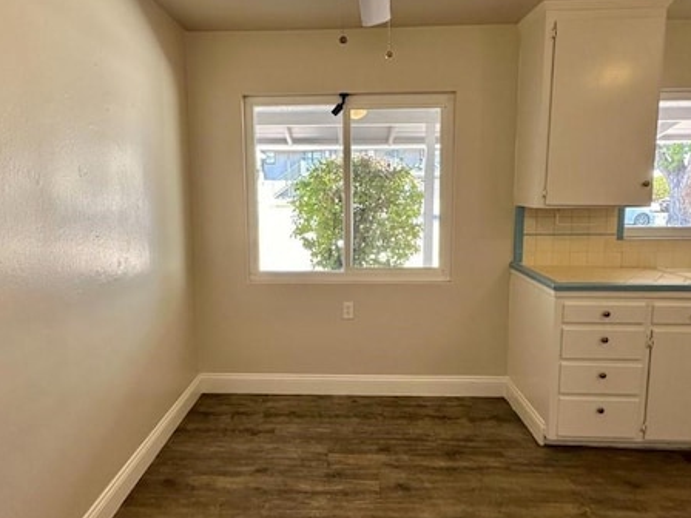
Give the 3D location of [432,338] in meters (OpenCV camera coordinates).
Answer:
(0.58, 0.52, 2.87)

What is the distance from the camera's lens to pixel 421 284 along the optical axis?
9.24 ft

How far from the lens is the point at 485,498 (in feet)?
6.59

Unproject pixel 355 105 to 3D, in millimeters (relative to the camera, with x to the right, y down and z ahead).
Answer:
(62, -1003, 2644)

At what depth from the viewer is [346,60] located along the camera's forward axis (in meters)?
2.56

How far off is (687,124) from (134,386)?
3.52m

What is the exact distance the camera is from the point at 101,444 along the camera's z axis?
5.87 feet

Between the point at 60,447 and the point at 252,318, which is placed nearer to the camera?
the point at 60,447

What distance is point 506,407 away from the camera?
278 cm

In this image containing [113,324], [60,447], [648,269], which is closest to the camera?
[60,447]

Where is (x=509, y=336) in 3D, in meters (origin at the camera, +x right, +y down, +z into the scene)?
(1.08, 0.50, 2.84)

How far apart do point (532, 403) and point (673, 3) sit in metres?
2.35

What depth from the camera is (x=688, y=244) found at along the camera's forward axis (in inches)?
104

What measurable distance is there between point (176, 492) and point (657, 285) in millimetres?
2554

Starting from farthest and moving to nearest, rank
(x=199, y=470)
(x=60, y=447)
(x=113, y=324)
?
(x=199, y=470) > (x=113, y=324) > (x=60, y=447)

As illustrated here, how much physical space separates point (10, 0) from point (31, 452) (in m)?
1.44

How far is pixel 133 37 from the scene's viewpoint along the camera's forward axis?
1923 mm

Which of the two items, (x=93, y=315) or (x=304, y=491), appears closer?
(x=93, y=315)

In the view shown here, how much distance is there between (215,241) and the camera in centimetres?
279

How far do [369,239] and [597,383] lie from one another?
1500 mm

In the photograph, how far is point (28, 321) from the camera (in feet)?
4.43

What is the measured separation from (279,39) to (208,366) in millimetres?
2221

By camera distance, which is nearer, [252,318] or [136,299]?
[136,299]
